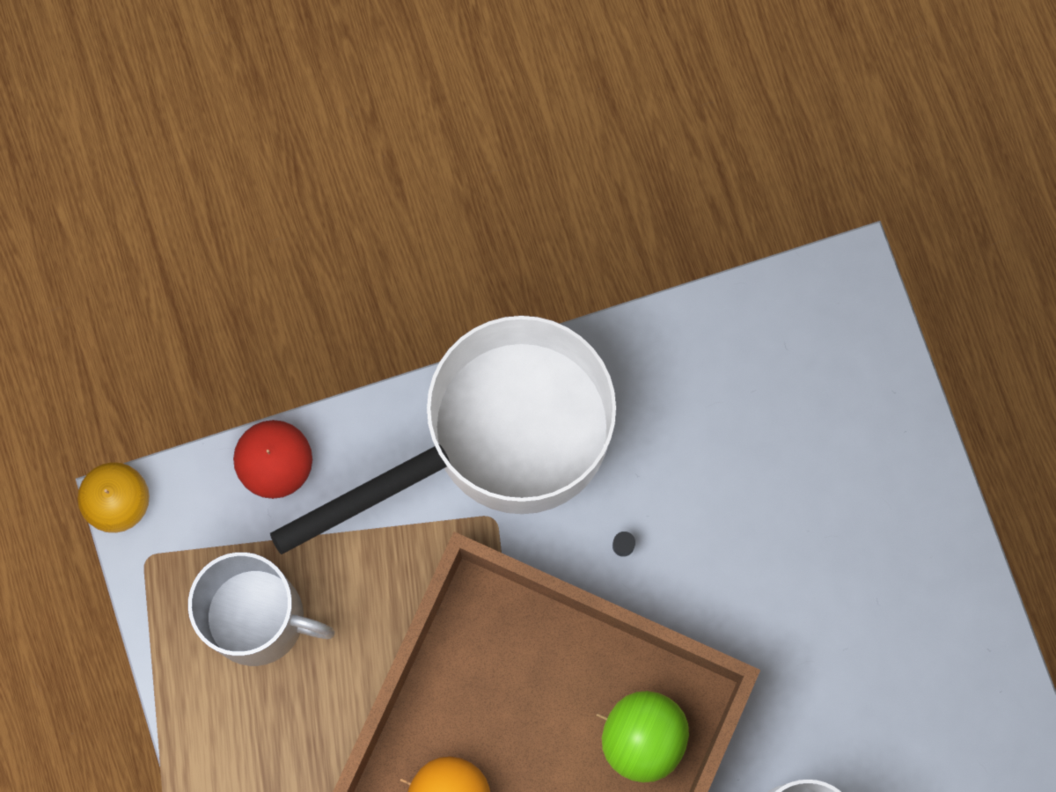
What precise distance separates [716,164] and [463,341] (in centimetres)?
100.9

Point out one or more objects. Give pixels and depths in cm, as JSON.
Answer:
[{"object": "cap", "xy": [623, 544], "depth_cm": 209.9}]

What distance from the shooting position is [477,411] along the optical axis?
2143 millimetres

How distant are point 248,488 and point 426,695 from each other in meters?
0.250

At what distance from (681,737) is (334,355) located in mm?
1063

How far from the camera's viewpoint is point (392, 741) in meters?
2.082

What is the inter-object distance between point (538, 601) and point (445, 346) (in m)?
0.883

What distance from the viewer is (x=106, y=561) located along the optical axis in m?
2.118

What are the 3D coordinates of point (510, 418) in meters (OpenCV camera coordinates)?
(-0.016, 0.021, 2.141)

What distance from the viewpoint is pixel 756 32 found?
3.031 metres

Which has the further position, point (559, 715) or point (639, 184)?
point (639, 184)

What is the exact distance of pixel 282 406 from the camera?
2929 mm

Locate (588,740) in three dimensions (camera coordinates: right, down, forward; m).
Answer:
(0.055, 0.315, 2.082)

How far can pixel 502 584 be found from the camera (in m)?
2.111

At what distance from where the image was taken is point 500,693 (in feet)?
6.860

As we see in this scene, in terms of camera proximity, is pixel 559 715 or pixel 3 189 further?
pixel 3 189

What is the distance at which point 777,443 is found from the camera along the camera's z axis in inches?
84.29
